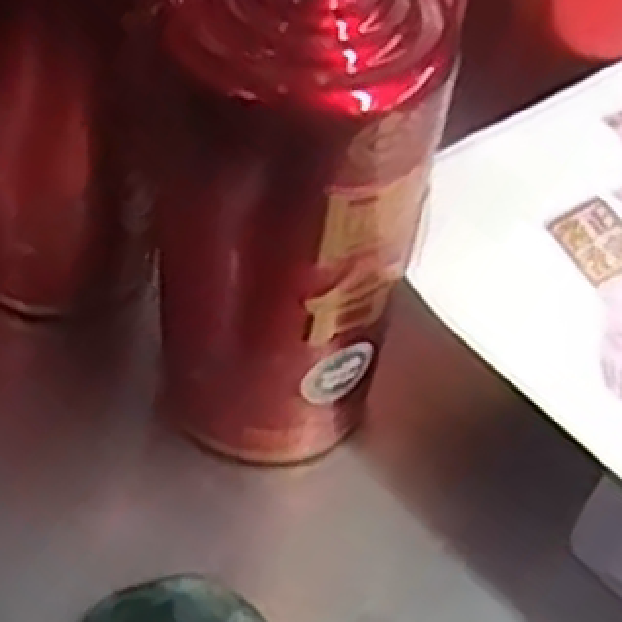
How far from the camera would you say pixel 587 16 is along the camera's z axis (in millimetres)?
481

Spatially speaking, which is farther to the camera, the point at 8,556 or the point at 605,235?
the point at 605,235

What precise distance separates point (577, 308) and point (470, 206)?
0.052m

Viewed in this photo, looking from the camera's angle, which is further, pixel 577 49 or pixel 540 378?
pixel 577 49

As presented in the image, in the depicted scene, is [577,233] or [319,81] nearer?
[319,81]

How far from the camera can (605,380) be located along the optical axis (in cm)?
40.7

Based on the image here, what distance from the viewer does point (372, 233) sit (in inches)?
14.24

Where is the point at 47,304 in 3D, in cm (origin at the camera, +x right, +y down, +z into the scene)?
(-10.1, -0.3, 47.2)

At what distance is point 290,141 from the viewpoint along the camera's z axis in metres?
0.356

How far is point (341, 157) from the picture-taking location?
1.100 ft

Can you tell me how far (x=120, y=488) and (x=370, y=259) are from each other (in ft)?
0.415

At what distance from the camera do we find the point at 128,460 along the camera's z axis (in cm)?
43.5

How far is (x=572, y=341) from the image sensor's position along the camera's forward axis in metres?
0.413

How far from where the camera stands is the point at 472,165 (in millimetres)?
448

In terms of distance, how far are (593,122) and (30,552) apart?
0.851 feet

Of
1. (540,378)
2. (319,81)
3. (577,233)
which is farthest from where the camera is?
(577,233)

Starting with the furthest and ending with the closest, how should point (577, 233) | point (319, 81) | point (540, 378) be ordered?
point (577, 233), point (540, 378), point (319, 81)

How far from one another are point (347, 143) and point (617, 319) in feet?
0.470

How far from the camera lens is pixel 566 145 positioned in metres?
0.464

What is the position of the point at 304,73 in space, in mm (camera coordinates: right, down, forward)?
(-2, -65, 337)

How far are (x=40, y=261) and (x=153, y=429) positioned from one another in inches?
3.04

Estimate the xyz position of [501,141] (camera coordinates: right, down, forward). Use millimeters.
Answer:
(70, -63, 458)

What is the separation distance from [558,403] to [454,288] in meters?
0.051
